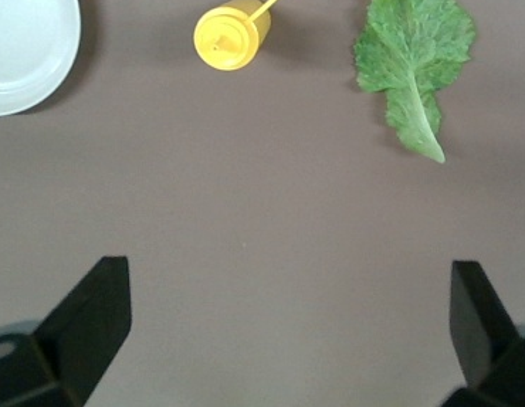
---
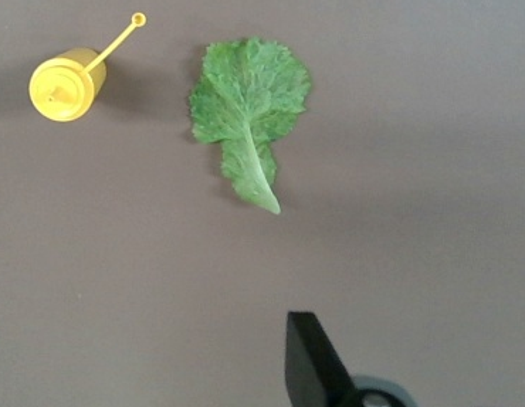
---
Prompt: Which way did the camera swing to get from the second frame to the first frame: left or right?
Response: left

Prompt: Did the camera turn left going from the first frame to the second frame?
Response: no

